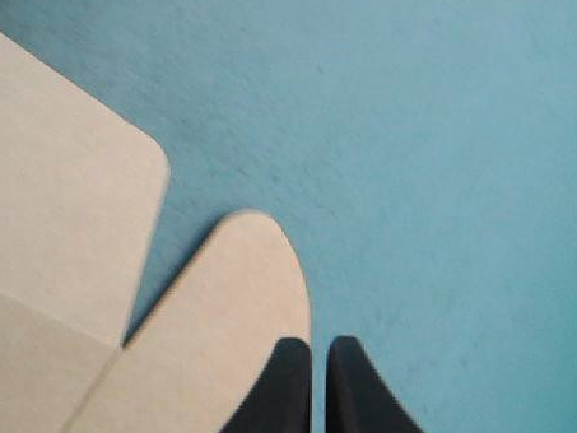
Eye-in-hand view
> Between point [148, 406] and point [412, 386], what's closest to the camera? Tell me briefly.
The nearer one is point [148, 406].
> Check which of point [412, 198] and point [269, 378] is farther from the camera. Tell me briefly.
Point [412, 198] is farther.
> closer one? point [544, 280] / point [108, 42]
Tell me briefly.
Looks like point [108, 42].
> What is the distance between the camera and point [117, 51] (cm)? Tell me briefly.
Somewhere near 31.7 cm.
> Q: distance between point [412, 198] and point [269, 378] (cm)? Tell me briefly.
~30.1 cm
